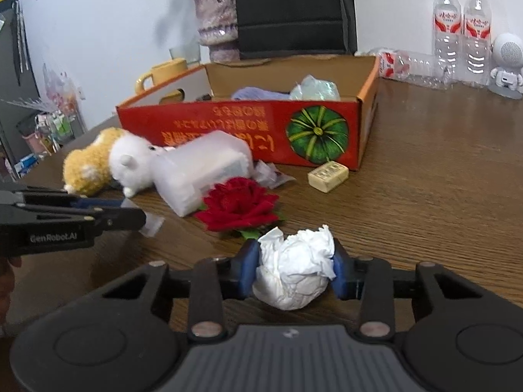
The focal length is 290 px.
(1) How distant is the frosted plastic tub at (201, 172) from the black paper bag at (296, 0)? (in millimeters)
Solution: 463
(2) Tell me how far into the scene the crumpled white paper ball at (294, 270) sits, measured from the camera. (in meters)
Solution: 0.117
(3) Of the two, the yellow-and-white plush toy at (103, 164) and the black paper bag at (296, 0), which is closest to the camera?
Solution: yellow-and-white plush toy
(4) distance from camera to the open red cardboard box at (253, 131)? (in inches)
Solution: 11.1
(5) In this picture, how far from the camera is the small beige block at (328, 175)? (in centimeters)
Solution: 25.0
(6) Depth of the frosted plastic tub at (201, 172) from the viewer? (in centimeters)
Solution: 23.3
